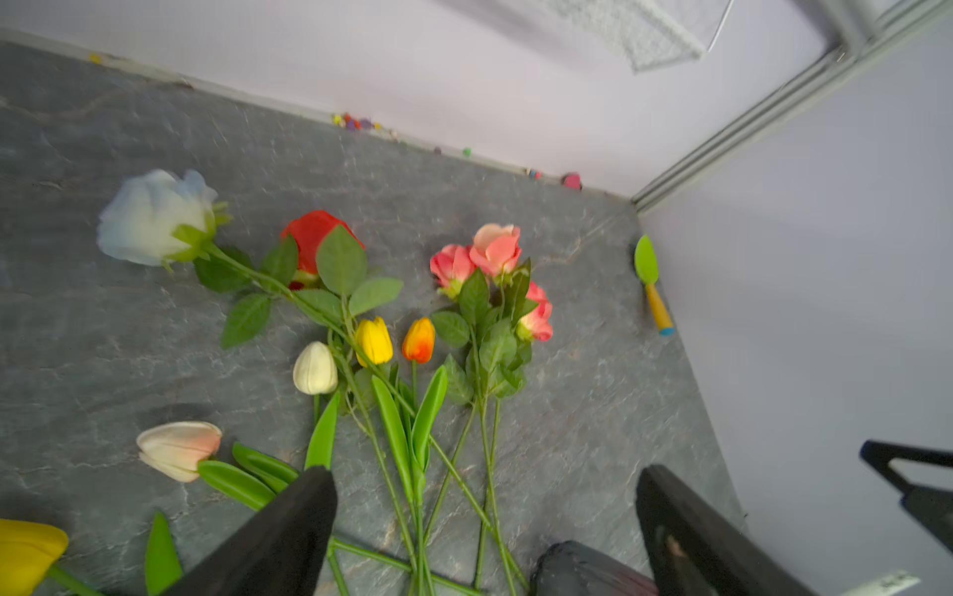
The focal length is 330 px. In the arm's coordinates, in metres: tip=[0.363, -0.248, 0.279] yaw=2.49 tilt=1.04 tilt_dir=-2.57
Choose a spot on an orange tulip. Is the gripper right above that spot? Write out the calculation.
Orange tulip: pixel (418, 342)
Going straight down, the gripper lands at: (330, 481)
Offset right in the picture ≈ 0.059 m
Offset up in the picture ≈ 0.122 m
Picture right, in the arm's axes = (cos(yaw), sin(yaw)) = (cos(2.49), sin(2.49)) = (-0.795, 0.606)
Picture up, in the arm's axes = (-sin(yaw), cos(yaw)) = (-0.606, -0.795)
Move = offset right × picture right + offset up × picture up = 0.059 × (-0.795, 0.606) + 0.122 × (-0.606, -0.795) = (-0.121, -0.061) m
New position = tip + move = (0.363, -0.248) + (-0.121, -0.061) = (0.242, -0.309) m
Distance to move = √((-0.121)² + (-0.061)²) = 0.136 m
Lined up (within 0.02 m)? 0.136 ≥ 0.02, so no
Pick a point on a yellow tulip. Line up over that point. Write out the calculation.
Yellow tulip: pixel (375, 344)
Going straight down, the gripper lands at: (330, 481)
Offset right in the picture ≈ 0.014 m
Offset up in the picture ≈ 0.112 m
Picture right, in the arm's axes = (cos(yaw), sin(yaw)) = (cos(2.49), sin(2.49)) = (-0.795, 0.606)
Picture up, in the arm's axes = (-sin(yaw), cos(yaw)) = (-0.606, -0.795)
Move = offset right × picture right + offset up × picture up = 0.014 × (-0.795, 0.606) + 0.112 × (-0.606, -0.795) = (-0.079, -0.081) m
New position = tip + move = (0.363, -0.248) + (-0.079, -0.081) = (0.284, -0.329) m
Distance to move = √((-0.079)² + (-0.081)²) = 0.113 m
Lined up to begin with (within 0.02 m)? 0.113 ≥ 0.02, so no
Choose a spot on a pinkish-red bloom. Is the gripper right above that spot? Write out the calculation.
Pinkish-red bloom: pixel (494, 251)
Going straight down, the gripper lands at: (330, 481)
Offset right in the picture ≈ 0.133 m
Offset up in the picture ≈ 0.232 m
Picture right, in the arm's axes = (cos(yaw), sin(yaw)) = (cos(2.49), sin(2.49)) = (-0.795, 0.606)
Picture up, in the arm's axes = (-sin(yaw), cos(yaw)) = (-0.606, -0.795)
Move = offset right × picture right + offset up × picture up = 0.133 × (-0.795, 0.606) + 0.232 × (-0.606, -0.795) = (-0.246, -0.104) m
New position = tip + move = (0.363, -0.248) + (-0.246, -0.104) = (0.117, -0.352) m
Distance to move = √((-0.246)² + (-0.104)²) = 0.267 m
Lined up (within 0.02 m)? 0.267 ≥ 0.02, so no
